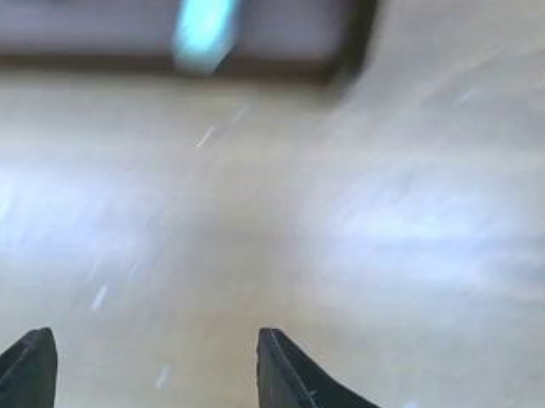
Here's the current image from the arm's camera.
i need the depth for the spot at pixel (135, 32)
207 millimeters
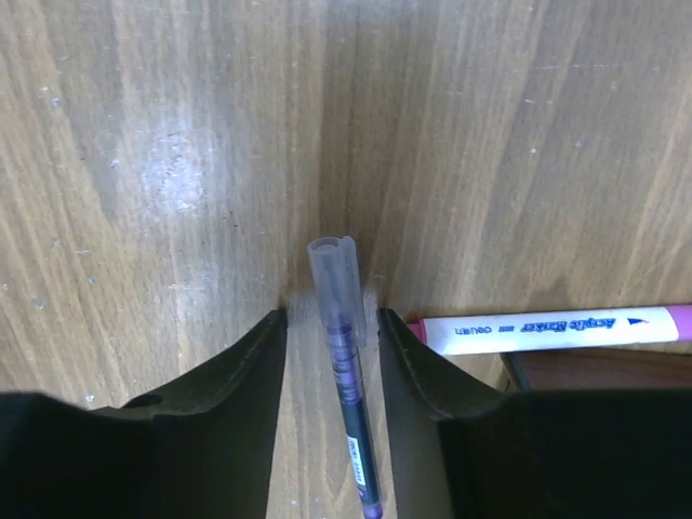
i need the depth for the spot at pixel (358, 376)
159 millimeters
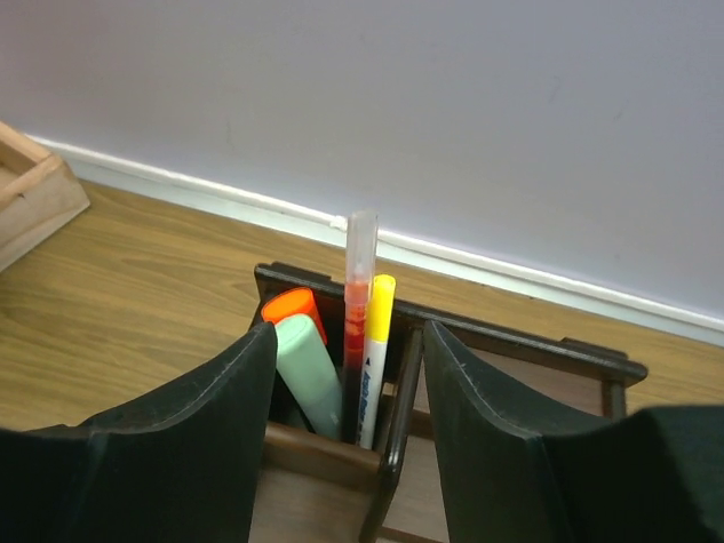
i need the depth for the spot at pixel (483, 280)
426 millimeters
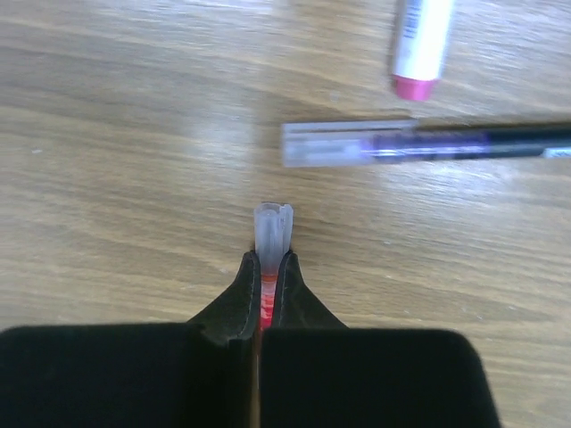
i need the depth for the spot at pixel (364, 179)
130 millimeters
